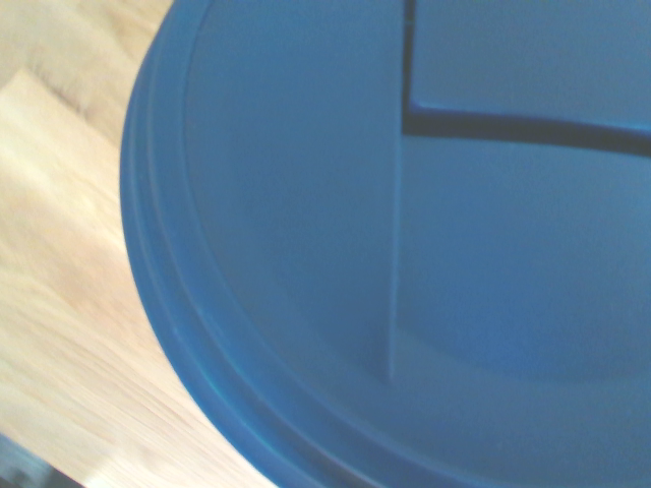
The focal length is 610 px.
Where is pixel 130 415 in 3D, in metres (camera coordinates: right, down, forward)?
(-0.135, 0.122, 0.427)

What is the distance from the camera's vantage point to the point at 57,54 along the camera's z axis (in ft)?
1.32

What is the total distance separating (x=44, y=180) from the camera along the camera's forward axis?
41.2 centimetres

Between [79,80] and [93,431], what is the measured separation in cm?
23.6

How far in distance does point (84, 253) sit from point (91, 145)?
73 mm

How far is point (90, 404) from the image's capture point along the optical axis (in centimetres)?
42.2

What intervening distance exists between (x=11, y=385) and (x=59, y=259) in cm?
8.9

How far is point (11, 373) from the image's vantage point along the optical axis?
41.3 cm

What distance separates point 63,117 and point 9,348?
15.7cm

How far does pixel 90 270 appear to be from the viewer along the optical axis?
422 mm

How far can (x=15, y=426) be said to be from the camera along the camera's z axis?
419 mm

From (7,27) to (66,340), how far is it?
205 mm

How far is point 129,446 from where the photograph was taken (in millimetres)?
430

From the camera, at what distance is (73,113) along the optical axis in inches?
16.14

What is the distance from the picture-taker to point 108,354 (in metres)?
0.42

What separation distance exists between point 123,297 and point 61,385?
2.78 inches

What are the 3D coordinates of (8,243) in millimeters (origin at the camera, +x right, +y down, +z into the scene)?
(-210, 3, 411)

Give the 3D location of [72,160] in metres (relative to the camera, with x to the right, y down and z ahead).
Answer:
(-0.169, -0.052, 0.413)
